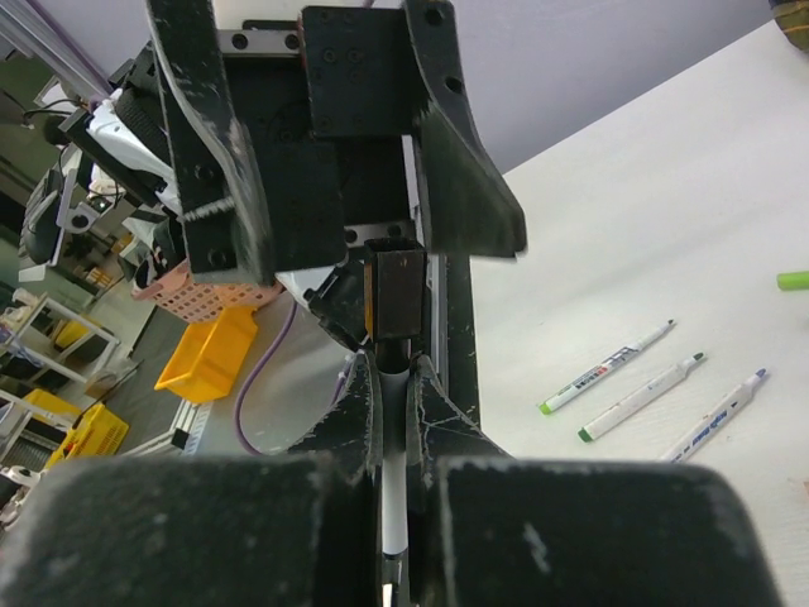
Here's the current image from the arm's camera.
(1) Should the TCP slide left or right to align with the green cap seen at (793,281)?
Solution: right
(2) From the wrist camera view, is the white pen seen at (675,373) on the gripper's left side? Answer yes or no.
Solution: no
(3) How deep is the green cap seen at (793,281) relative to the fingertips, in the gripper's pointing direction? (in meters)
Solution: 0.159 meters
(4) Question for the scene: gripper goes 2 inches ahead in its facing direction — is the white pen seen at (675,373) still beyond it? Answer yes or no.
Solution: yes
